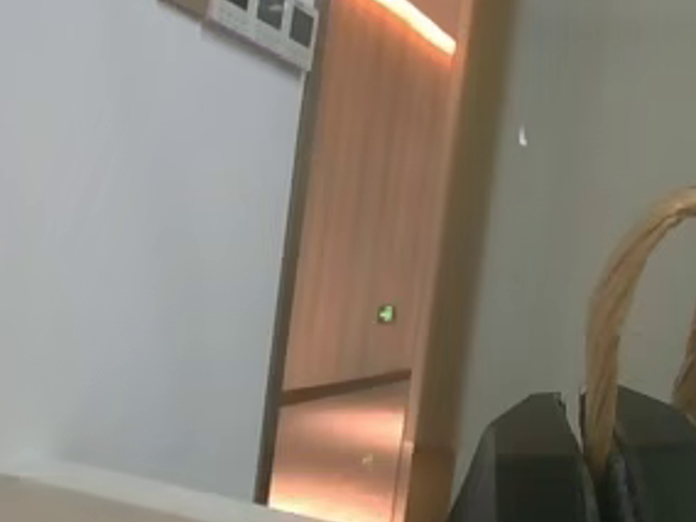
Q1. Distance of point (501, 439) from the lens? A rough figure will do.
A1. About 3 inches from the camera.

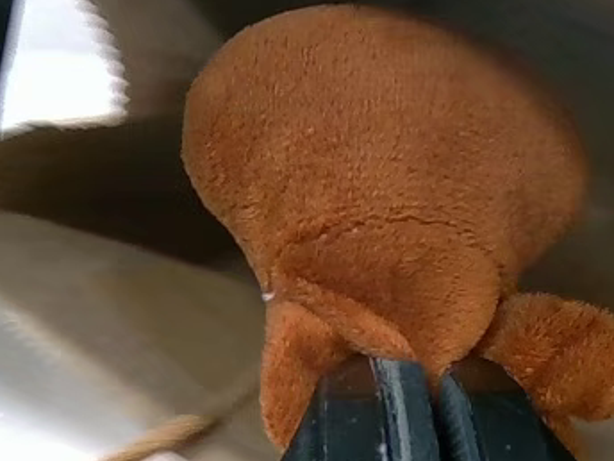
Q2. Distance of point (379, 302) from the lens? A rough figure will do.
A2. About 4 inches from the camera.

